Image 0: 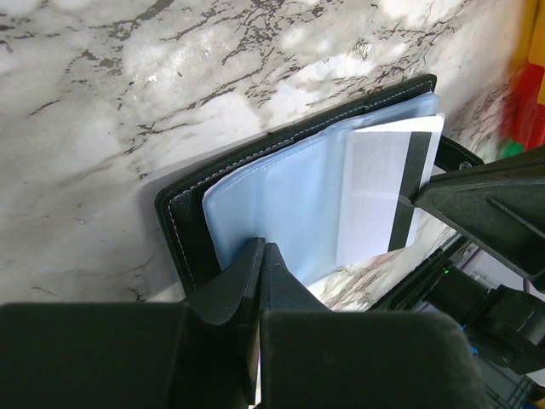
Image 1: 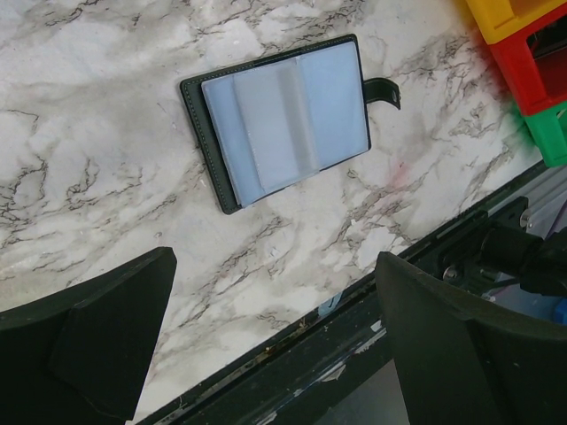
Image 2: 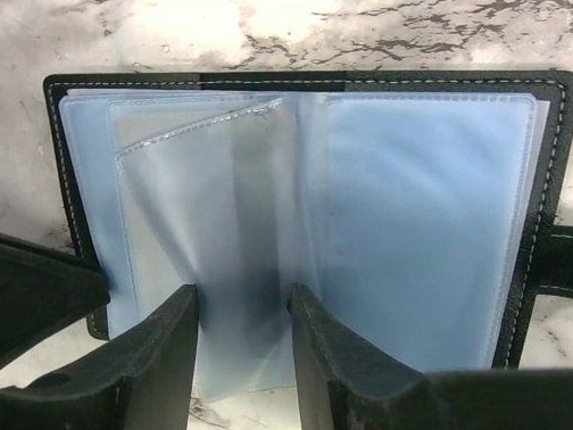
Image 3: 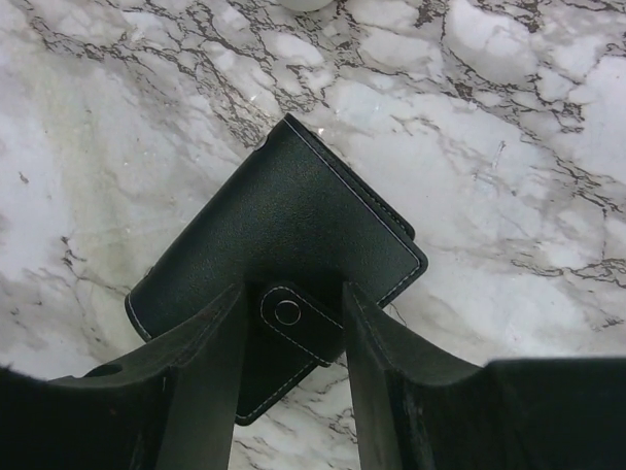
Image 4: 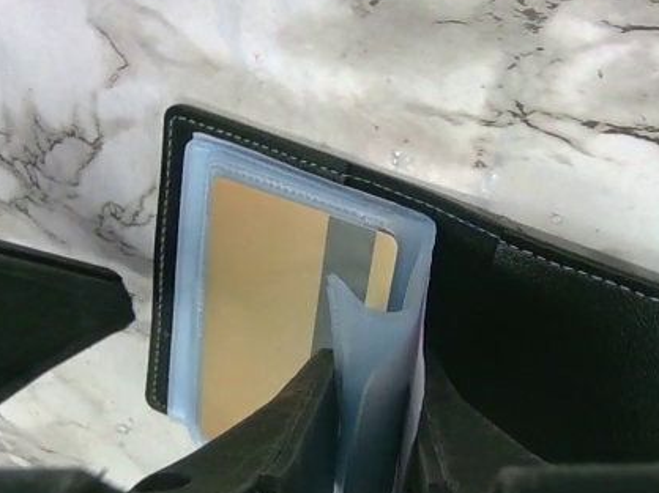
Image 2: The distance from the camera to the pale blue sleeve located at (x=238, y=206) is 5 in.
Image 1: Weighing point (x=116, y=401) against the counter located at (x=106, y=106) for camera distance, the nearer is point (x=116, y=401).
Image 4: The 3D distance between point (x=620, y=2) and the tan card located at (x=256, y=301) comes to 5 in.
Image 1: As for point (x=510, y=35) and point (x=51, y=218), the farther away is point (x=510, y=35).
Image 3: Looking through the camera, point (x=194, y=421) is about 3 in away.
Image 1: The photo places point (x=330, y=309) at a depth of 15 in.
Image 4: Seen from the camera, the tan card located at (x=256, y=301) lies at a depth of 7 in.
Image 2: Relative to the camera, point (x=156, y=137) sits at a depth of 5 in.
